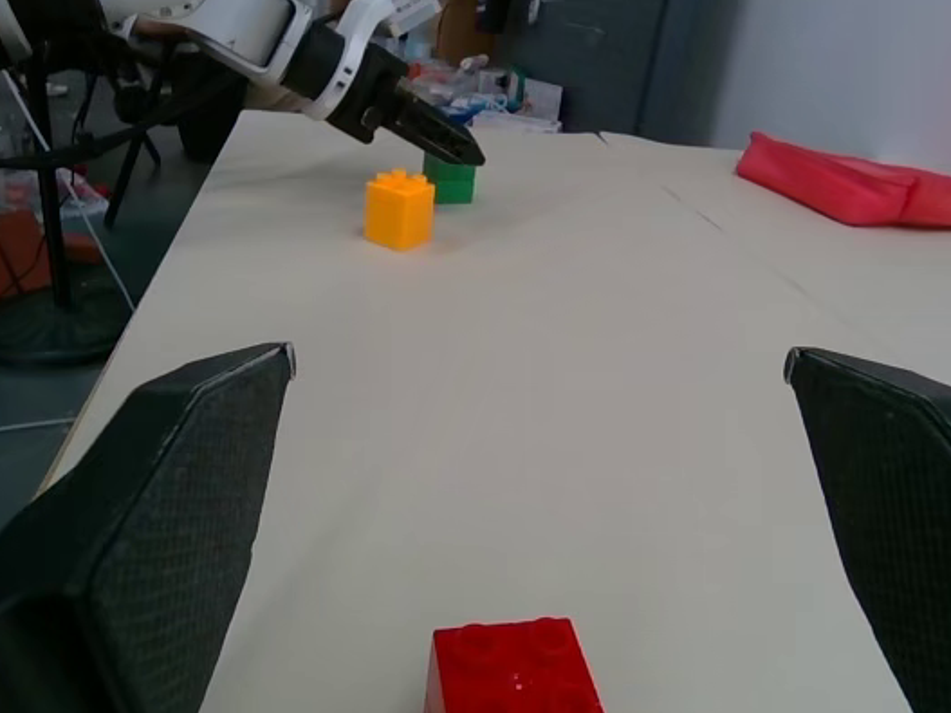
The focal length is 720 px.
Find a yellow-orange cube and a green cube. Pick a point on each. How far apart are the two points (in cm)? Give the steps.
Yellow-orange cube: pixel (401, 201), depth ≈ 40.7 cm
Green cube: pixel (453, 179), depth ≈ 50.1 cm
Offset across the image ≈ 3.9 cm
Depth offset = 50.1 − 40.7 = 9.4 cm
Total distance = √(offset across the image² + depth offset²) = √(3.9² + 9.4²) = 10.2 cm
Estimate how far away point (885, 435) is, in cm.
7.8
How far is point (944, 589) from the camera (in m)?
0.068
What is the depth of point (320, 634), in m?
0.183
